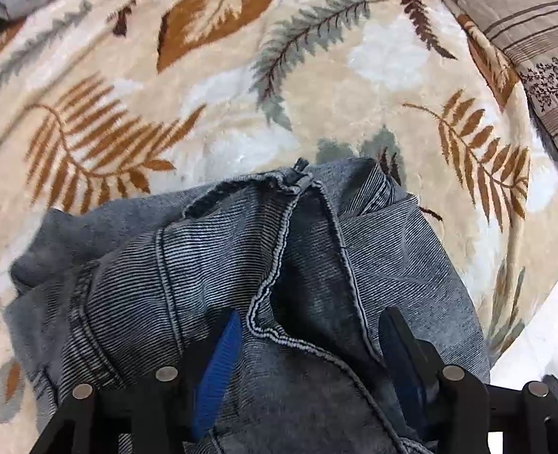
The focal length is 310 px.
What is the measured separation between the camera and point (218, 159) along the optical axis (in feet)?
0.659

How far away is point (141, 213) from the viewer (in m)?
0.158

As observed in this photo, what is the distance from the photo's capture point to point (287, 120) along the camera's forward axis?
8.75 inches

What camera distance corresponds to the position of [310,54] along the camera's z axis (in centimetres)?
25.3

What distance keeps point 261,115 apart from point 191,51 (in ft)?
0.349

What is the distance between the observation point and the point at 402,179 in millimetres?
224

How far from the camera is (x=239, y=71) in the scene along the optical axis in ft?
0.755

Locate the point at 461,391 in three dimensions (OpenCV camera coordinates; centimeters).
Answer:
(4.4, 4.1, 5.8)

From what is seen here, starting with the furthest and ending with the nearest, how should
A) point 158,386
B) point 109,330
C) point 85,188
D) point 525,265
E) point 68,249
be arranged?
1. point 525,265
2. point 85,188
3. point 68,249
4. point 109,330
5. point 158,386

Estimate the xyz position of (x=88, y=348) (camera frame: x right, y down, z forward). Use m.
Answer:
(-0.080, 0.049, 0.102)

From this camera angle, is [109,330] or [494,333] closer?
[109,330]

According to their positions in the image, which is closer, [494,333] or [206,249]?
[206,249]

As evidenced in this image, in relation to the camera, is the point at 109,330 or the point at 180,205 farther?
the point at 180,205

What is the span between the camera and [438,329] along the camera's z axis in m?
0.167

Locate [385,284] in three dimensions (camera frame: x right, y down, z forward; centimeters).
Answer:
(5.9, 3.2, 16.1)

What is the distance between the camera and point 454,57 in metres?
0.274

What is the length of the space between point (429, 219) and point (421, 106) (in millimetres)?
115

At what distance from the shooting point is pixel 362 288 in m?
0.154

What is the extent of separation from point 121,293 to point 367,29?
0.331 meters

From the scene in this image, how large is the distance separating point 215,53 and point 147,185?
0.136 metres

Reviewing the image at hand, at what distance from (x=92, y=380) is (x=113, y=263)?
52 millimetres

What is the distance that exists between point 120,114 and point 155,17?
0.403ft

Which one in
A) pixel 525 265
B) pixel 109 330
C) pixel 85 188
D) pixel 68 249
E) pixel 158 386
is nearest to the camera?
pixel 158 386
